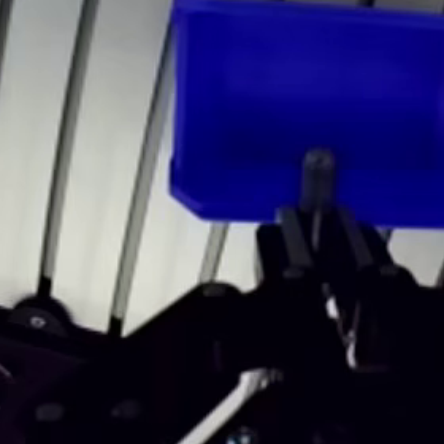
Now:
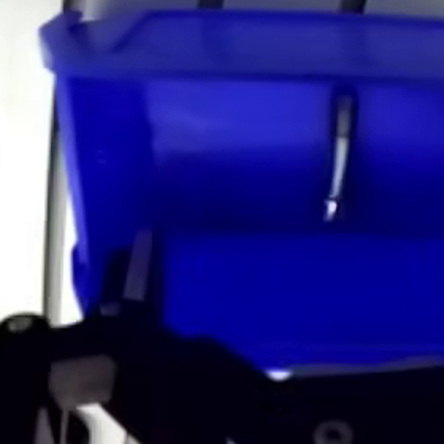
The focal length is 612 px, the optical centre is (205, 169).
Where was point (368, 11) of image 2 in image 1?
[376, 6]
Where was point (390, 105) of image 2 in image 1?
[392, 69]
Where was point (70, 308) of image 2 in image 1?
[149, 240]
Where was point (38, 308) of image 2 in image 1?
[122, 241]
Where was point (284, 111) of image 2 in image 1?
[322, 73]
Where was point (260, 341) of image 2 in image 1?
hidden
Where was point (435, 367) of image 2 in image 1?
on the gripper
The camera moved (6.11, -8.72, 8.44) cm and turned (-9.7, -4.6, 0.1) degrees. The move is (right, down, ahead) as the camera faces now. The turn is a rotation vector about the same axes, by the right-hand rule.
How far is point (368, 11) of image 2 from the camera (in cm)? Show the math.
Match in image 1: (376, 6)
Lens distortion: too large to triangulate
Depth ≈ 21.0 cm
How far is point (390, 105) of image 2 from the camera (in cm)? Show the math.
Match in image 1: (392, 69)
Lens distortion: too large to triangulate
Depth ≈ 22.4 cm
